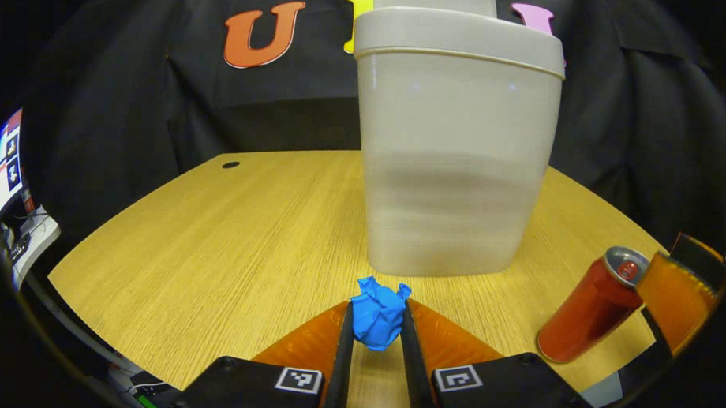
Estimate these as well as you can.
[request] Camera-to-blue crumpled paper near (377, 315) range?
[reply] 13.0 cm.
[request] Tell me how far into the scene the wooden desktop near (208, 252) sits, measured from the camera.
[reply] 29.4 cm.
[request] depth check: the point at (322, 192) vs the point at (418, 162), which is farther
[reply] The point at (322, 192).
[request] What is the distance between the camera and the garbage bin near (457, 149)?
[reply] 18.3 cm.
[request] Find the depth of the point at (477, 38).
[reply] 13.5 cm.
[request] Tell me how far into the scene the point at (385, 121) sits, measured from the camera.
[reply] 18.4 cm.
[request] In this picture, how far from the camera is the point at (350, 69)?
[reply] 66.5 cm.
